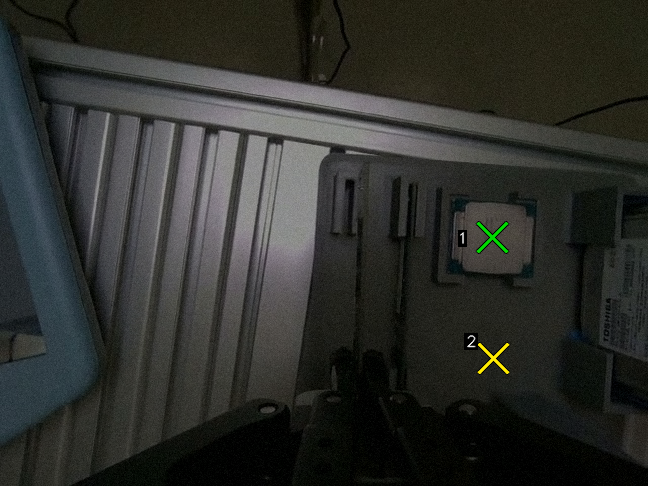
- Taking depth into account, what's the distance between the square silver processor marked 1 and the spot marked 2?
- Approx. 0.077 meters.
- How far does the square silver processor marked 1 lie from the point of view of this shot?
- Approx. 0.236 meters.
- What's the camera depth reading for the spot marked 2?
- Approx. 0.249 meters.
